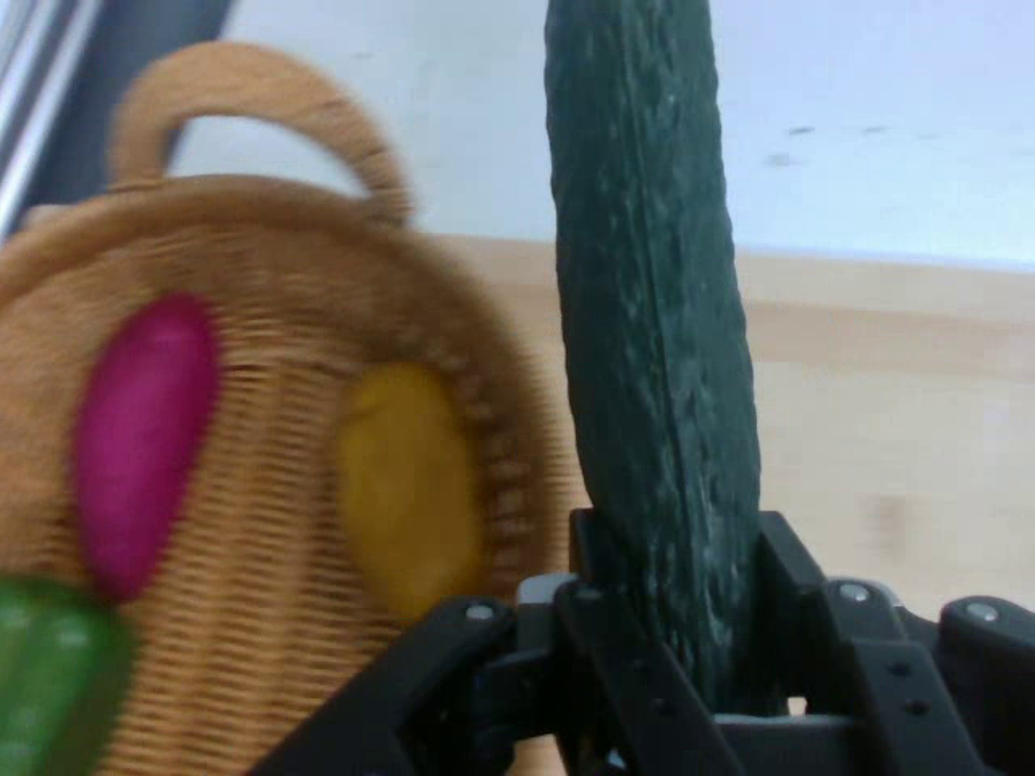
The scene depth at the potato at (152, 388) is 13.5 inches.
The range from the camera to the pepper at (67, 645) is 13.1 inches.
